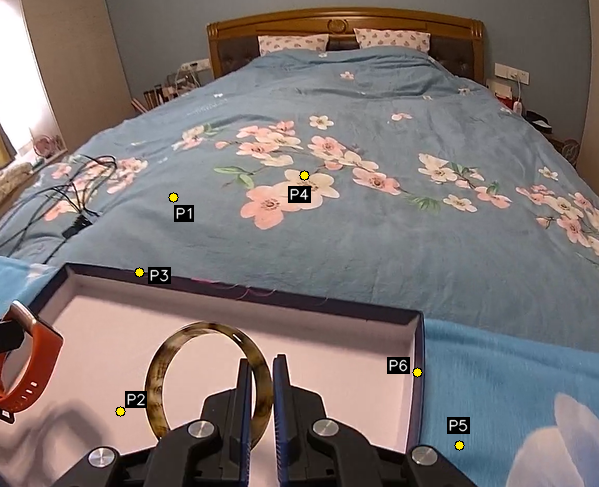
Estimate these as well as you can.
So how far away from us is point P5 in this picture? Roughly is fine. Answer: It's roughly 13 centimetres from the lens.
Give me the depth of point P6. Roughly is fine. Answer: Close to 15 centimetres.
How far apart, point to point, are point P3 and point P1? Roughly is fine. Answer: roughly 27 centimetres
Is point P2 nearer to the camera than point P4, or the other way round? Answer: point P2
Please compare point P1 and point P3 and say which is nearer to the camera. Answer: Point P3, I think.
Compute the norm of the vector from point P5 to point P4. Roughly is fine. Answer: That's roughly 42 centimetres.
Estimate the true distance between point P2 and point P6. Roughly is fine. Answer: Roughly 18 centimetres in a straight line.
